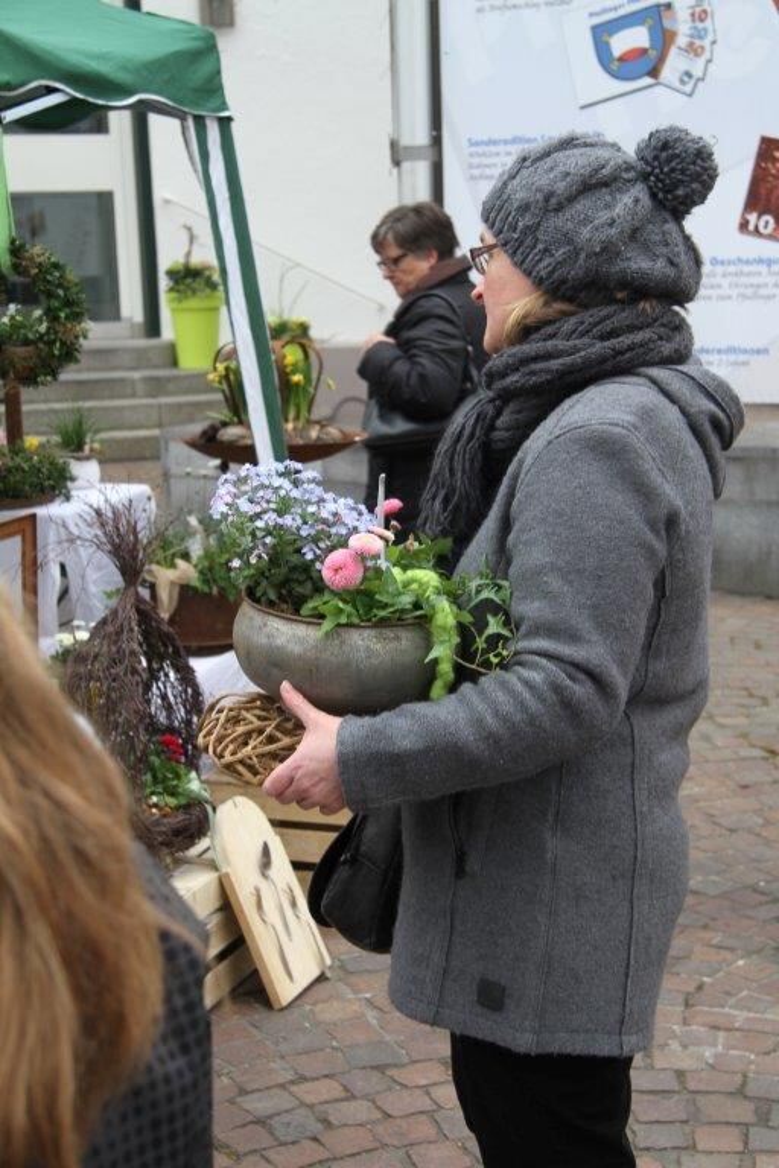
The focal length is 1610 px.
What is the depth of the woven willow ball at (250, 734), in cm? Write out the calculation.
Edge pixels: (214, 701), (280, 764)
True size ≈ 11.8 cm
Size in pixels = √((280 - 214)² + (764 - 701)²) = 91 px
Depth = focal length × true size / size in pixels = 1610 × 11.8 / 91 = 208.8 cm
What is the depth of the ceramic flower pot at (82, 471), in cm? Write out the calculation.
Edge pixels: (70, 472), (100, 472)
True size ≈ 11.4 cm
Size in pixels = 100 - 70 = 30 px
Depth = focal length × true size / size in pixels = 1610 × 11.4 / 30 = 611.8 cm
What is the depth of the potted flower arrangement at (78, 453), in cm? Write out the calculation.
Edge pixels: (69, 412), (95, 486)
True size ≈ 30.3 cm
Size in pixels = √((95 - 69)² + (486 - 412)²) = 78 px
Depth = focal length × true size / size in pixels = 1610 × 30.3 / 78 = 625.4 cm
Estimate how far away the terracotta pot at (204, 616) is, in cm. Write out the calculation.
Edge pixels: (169, 620), (234, 620)
True size ≈ 20.0 cm
Size in pixels = 234 - 169 = 65 px
Depth = focal length × true size / size in pixels = 1610 × 20.0 / 65 = 495.4 cm
